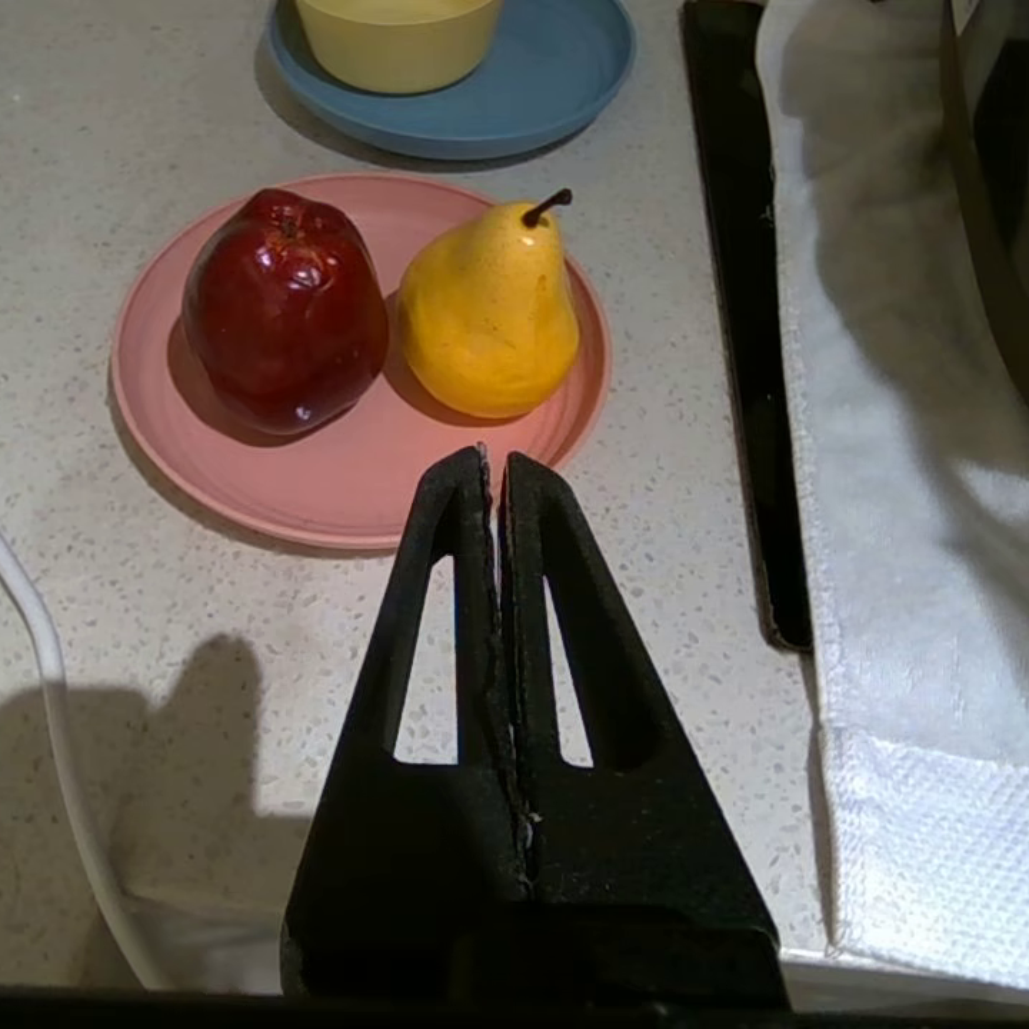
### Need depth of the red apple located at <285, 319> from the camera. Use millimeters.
315 mm

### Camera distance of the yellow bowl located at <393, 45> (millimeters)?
465 mm

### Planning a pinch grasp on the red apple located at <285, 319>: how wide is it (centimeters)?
6.9 cm

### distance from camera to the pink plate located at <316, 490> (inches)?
14.2 in

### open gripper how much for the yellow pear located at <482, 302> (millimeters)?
65 mm

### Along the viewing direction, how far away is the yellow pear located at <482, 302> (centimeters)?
33.3 cm

